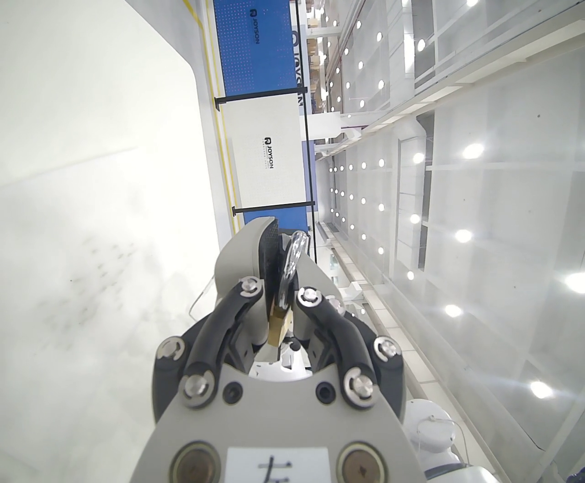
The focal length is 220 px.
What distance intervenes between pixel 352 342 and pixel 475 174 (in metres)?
5.182

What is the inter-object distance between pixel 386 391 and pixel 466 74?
16.757ft

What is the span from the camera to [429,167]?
15.516 feet

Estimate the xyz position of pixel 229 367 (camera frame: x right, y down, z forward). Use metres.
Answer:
(-0.017, 0.040, 0.068)

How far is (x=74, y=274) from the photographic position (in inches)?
7.64

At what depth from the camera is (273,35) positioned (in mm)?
2370

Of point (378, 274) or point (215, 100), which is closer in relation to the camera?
point (215, 100)

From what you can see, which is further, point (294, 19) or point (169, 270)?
point (294, 19)

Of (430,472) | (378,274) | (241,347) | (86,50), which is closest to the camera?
(241,347)

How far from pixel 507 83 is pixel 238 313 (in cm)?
515.7

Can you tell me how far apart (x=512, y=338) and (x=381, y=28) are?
712.1cm

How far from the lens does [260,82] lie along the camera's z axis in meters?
2.557

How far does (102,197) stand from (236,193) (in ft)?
9.567

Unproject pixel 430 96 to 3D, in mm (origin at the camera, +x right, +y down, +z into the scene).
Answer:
(2786, -2764, 3961)

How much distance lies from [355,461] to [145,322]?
0.327m

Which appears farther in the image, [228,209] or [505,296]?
[505,296]

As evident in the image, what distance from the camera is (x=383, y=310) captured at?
6017 mm

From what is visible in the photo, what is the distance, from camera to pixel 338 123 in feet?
18.625

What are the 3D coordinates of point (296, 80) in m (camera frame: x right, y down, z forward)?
(0.140, -1.908, 2.534)

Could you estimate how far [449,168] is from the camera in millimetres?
4222

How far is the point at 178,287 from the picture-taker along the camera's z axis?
38.6 centimetres

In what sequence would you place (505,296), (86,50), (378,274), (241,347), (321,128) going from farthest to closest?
(378,274), (321,128), (505,296), (86,50), (241,347)

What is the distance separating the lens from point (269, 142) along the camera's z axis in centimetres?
277.8
